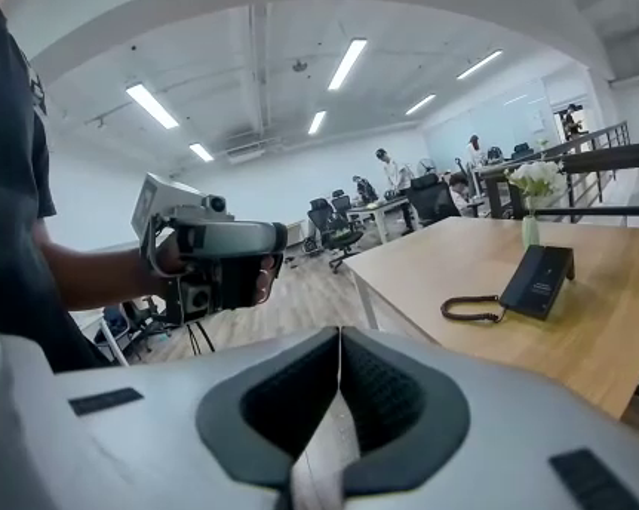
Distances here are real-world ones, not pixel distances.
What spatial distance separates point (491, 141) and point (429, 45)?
2529 mm

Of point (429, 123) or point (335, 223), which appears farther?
point (429, 123)

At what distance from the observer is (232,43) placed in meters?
1.95

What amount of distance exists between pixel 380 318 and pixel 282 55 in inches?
146.00

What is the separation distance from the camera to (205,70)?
2.27m

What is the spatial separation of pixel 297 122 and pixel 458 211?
425.7 centimetres

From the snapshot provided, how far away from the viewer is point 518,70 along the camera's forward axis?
2.56 metres

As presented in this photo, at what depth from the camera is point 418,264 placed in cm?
86.3

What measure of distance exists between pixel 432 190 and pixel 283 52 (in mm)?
2897

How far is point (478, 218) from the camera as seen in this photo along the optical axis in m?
1.09

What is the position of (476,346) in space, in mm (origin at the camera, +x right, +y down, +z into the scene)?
(315, 200, 393)

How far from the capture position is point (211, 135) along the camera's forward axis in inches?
166.09

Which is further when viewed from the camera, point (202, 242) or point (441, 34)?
point (441, 34)

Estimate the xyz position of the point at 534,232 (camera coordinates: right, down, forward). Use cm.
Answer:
(67.1, -4.4, 52.4)

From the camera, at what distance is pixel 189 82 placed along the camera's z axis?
237.8cm

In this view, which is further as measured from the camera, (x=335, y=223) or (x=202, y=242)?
(x=335, y=223)

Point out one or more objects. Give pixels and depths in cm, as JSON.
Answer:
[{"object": "telephone", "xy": [535, 280], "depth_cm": 38.4}]

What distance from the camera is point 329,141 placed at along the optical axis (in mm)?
5139
